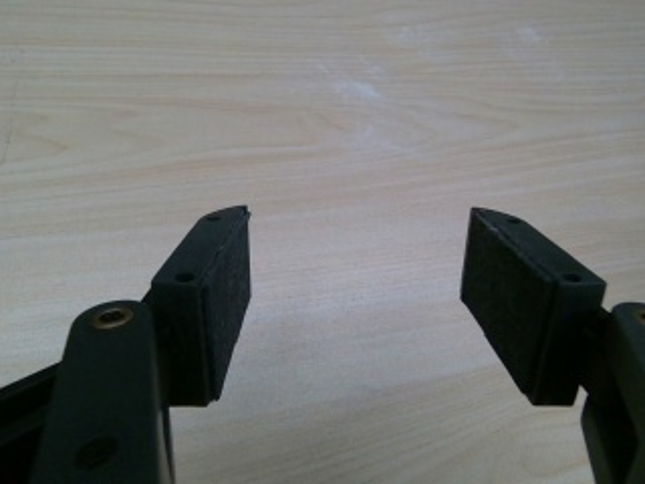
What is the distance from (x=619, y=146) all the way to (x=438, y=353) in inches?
7.79

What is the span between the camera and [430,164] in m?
0.227

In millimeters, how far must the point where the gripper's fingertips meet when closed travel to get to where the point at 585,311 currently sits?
53

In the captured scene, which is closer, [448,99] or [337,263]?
[337,263]

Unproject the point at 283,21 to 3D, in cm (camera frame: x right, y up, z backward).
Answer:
(-2.6, 14.4, -28.5)

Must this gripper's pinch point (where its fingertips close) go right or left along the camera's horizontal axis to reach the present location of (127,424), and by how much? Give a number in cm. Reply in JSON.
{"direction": "left", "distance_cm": 3.0}

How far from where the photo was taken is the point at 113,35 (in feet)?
0.820

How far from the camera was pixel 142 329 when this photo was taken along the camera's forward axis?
0.230 ft

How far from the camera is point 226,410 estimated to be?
0.469 ft

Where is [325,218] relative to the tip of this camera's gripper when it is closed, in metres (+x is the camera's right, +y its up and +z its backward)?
(-0.005, 0.006, -0.088)

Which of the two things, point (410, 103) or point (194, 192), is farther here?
point (410, 103)

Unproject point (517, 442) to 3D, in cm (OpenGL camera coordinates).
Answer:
(6.8, -7.0, -15.0)

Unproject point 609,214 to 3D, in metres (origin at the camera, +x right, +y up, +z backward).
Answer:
(0.151, 0.014, -0.226)

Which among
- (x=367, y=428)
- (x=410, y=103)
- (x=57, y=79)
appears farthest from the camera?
(x=410, y=103)

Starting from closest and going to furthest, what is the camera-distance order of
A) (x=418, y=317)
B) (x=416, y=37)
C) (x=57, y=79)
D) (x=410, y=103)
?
1. (x=418, y=317)
2. (x=57, y=79)
3. (x=410, y=103)
4. (x=416, y=37)

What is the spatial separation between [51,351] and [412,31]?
0.943ft

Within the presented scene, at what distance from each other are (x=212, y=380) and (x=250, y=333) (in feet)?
0.255

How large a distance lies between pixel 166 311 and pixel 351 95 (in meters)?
0.203

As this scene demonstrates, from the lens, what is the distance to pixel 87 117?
0.210 m

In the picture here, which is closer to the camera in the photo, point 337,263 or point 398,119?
point 337,263

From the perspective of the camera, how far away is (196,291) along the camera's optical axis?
0.247ft

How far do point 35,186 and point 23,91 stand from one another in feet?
0.211

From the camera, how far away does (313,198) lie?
201 mm

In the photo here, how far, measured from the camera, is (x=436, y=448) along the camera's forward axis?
5.72 inches

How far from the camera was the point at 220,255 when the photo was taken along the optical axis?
87 millimetres

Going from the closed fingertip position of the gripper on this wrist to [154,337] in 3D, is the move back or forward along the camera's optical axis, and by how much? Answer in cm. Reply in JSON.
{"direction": "back", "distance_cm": 3.9}

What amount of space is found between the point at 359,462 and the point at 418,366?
4.1 centimetres
